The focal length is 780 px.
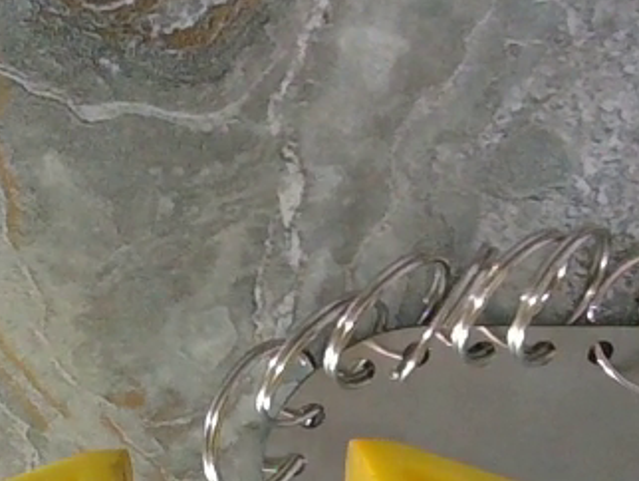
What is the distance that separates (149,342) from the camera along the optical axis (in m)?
0.107

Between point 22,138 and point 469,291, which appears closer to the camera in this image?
point 22,138

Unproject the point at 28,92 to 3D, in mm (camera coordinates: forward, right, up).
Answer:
(92, -36, 18)

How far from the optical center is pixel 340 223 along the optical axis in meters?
0.109

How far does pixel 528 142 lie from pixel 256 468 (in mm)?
62

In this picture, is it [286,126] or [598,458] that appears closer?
[286,126]

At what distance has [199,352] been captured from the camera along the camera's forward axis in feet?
0.360

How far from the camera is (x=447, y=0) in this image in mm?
103

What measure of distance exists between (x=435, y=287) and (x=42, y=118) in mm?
61

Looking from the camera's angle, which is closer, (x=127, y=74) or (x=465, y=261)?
(x=127, y=74)

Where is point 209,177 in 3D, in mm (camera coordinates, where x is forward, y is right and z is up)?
(102, -15, 8)

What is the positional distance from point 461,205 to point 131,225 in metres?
0.047

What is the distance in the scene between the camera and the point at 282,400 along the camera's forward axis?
0.116 meters

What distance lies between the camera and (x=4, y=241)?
9.7cm

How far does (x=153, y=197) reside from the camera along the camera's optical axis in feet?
0.330

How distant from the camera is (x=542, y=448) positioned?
0.434ft
